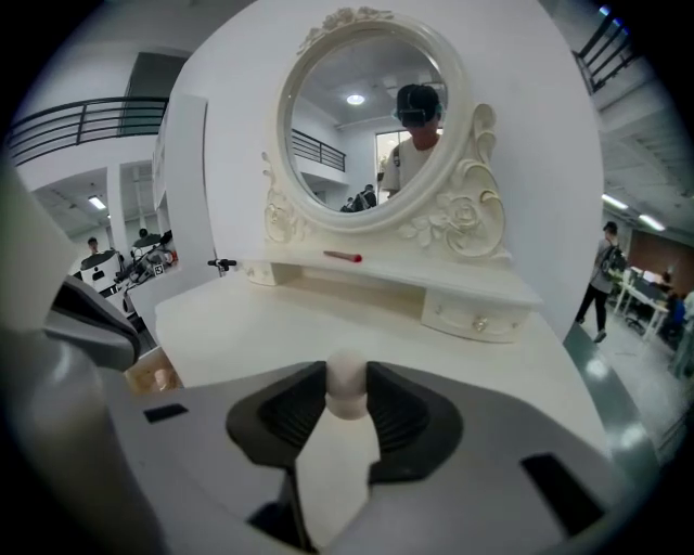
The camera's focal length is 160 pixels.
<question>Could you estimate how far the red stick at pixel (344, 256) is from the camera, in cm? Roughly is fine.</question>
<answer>About 34 cm</answer>
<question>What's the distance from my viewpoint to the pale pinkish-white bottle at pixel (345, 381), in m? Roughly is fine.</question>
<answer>About 0.10 m</answer>
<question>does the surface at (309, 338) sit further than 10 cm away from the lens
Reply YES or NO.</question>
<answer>YES</answer>
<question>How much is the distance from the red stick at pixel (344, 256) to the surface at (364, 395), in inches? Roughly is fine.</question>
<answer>About 11 in</answer>
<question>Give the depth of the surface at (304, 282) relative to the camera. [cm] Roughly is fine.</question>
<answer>About 46 cm</answer>
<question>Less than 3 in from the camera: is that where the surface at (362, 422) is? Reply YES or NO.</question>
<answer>NO</answer>
